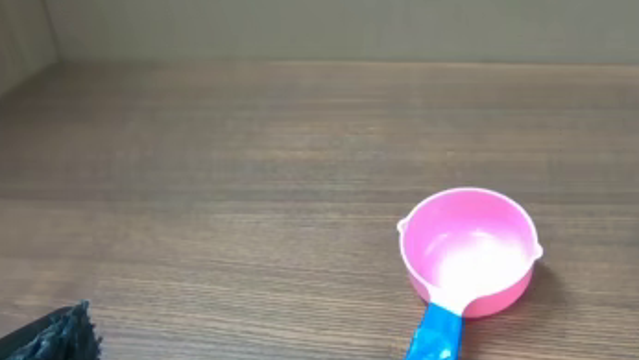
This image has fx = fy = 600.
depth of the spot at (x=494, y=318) Roughly 31.8cm.
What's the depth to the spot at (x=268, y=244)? Roughly 39.3cm.
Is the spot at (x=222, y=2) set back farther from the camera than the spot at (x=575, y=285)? Yes.
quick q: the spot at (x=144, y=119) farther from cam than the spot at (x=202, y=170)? Yes.
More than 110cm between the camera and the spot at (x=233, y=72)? No.
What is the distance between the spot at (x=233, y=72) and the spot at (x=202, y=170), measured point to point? Roughly 18.9cm.
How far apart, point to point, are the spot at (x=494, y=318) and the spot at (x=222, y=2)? Roughly 45.6cm.
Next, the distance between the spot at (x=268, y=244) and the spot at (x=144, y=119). Roughly 23.3cm.
